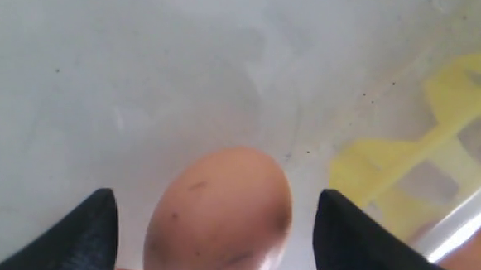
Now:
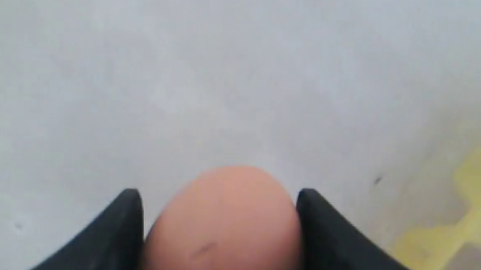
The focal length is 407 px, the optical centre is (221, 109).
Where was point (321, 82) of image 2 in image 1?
out of view
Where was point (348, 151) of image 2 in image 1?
out of view
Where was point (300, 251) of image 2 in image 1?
on the gripper
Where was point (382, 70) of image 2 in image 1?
out of view
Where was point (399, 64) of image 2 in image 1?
out of view
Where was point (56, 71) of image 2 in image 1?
out of view
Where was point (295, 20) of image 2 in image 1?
out of view
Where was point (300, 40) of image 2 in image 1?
out of view
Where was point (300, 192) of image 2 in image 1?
on the gripper
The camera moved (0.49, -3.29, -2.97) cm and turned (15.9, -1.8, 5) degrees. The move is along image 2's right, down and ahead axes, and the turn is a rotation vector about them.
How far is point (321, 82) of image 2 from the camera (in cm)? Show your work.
Same point in image 1: out of view, so can't triangulate
Estimated depth ≈ 16.8 cm
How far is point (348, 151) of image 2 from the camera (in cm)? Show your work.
Same point in image 1: out of view, so can't triangulate
Estimated depth ≈ 17.5 cm
